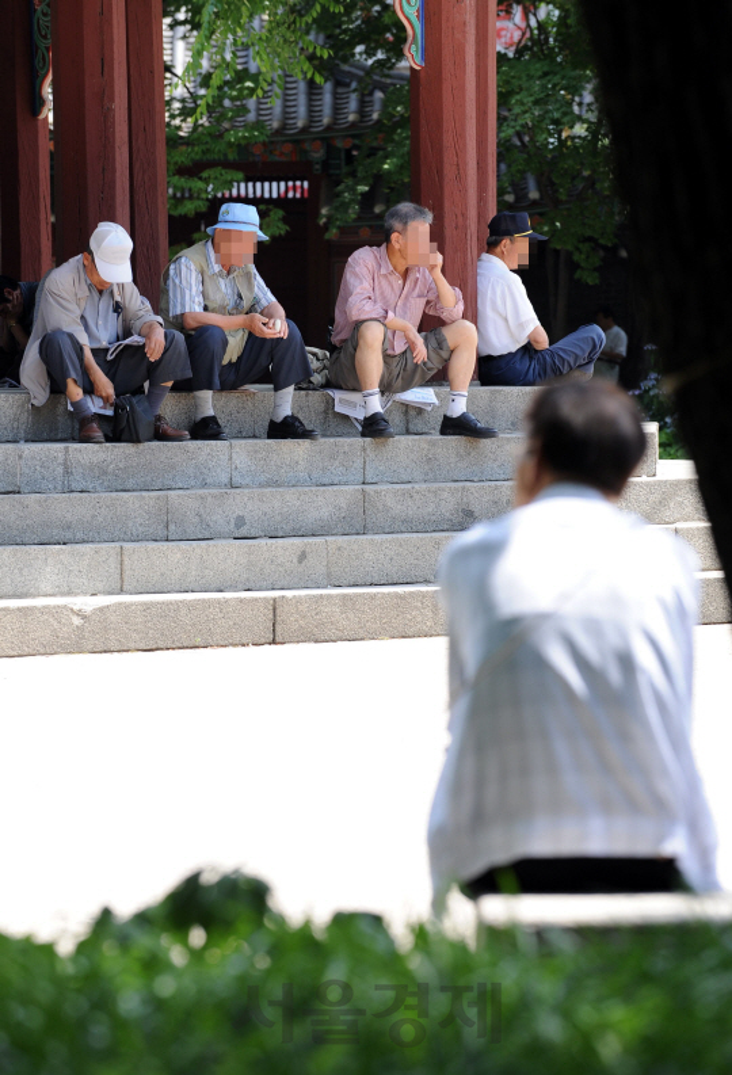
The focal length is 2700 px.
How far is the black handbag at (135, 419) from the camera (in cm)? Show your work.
Opposite edges: (130, 395), (130, 442)
Actual size ≈ 27.7 cm
Apparent size = 442 − 395 = 47 px
Distance = focal length × actual size ÷ apparent size = 2700 × 27.7 ÷ 47 = 1591.3 cm
